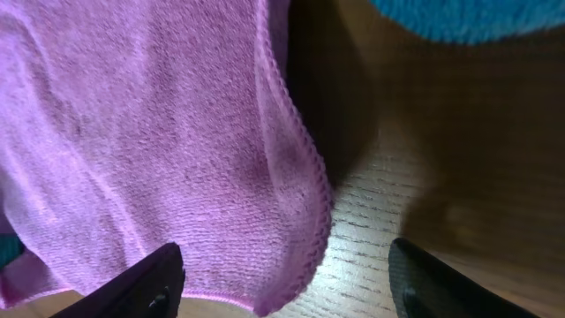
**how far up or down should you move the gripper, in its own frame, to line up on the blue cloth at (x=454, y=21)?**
up 0.073 metres

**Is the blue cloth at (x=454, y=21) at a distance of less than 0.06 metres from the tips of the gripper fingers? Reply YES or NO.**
NO

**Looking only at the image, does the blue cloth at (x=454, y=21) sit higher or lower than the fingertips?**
higher

